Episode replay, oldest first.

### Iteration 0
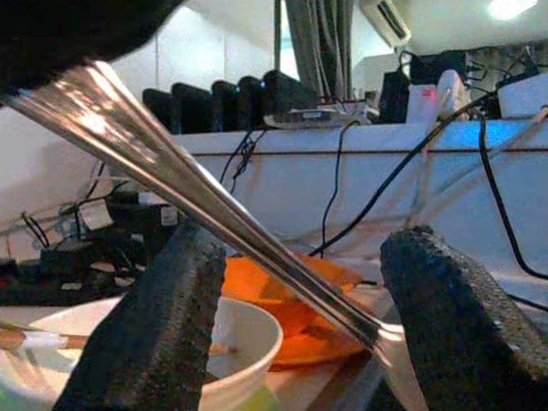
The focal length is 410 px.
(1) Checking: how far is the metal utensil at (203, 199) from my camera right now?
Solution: In camera coordinates, the metal utensil at (203, 199) has a depth of 75 mm.
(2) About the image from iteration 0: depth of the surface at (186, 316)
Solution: Measured from the camera, the surface at (186, 316) is 68 mm away.

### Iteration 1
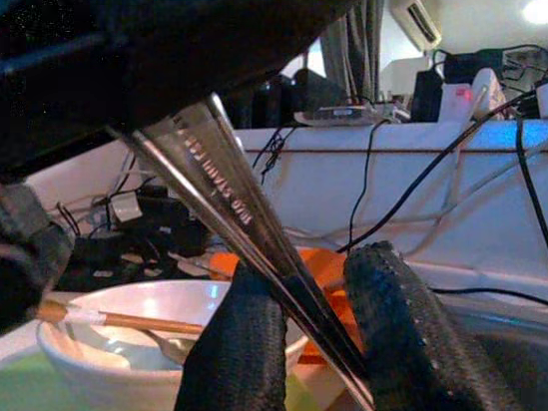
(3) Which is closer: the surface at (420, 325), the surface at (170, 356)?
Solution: Depth-wise, of the surface at (420, 325) and the surface at (170, 356), the nearer is the surface at (420, 325).
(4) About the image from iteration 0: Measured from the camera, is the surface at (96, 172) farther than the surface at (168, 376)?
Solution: Yes.
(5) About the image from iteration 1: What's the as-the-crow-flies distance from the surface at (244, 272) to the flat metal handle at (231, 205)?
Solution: A straight line from the surface at (244, 272) to the flat metal handle at (231, 205) would be 18 mm long.
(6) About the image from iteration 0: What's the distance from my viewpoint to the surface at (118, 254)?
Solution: The surface at (118, 254) has a depth from the camera of 592 mm.
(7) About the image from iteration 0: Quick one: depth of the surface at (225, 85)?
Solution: The estimated depth of the surface at (225, 85) from the camera is 768 mm.
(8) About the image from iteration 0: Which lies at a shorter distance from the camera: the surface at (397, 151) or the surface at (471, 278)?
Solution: Of the two, the surface at (397, 151) and the surface at (471, 278), the one nearest the camera is the surface at (471, 278).
